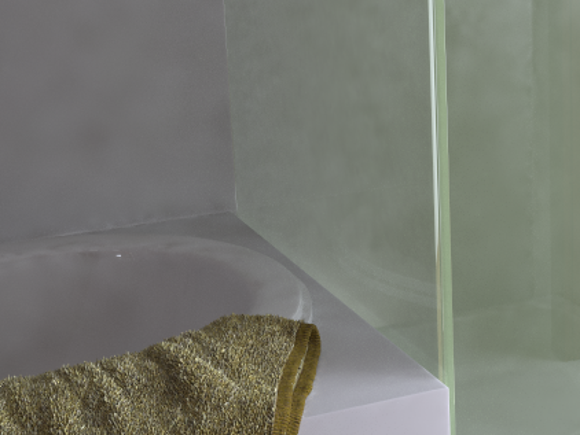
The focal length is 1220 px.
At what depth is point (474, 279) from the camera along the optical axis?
1773 millimetres

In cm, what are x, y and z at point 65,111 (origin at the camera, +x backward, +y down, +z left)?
(-251, -22, 46)

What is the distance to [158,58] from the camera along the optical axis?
2.54 meters

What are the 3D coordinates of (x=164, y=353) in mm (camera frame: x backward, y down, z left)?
(-1727, 187, 174)

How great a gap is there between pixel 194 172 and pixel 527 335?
1.02 meters

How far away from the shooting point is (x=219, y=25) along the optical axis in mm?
2571

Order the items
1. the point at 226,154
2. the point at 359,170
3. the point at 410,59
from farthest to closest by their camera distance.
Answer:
the point at 226,154 → the point at 359,170 → the point at 410,59

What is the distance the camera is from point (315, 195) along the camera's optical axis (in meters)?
2.18

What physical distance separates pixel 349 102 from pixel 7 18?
0.83 metres

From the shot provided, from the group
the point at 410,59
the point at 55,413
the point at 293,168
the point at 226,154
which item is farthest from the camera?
the point at 226,154

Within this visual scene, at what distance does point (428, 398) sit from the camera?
1.72 m

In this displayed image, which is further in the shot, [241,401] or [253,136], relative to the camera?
[253,136]

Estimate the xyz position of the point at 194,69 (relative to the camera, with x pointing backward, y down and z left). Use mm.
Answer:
(-2577, -315, 202)

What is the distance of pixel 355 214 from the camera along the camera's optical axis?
201cm

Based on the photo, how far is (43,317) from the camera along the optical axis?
7.81 ft

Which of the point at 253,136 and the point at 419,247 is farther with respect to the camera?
the point at 253,136

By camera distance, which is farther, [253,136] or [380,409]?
[253,136]

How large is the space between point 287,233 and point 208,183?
352 millimetres

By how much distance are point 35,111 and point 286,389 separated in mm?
1034

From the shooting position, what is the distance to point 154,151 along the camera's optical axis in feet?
8.50

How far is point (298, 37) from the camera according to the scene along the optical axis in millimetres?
2144

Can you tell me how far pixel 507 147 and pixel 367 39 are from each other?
0.93 feet

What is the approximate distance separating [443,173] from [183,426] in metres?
0.48
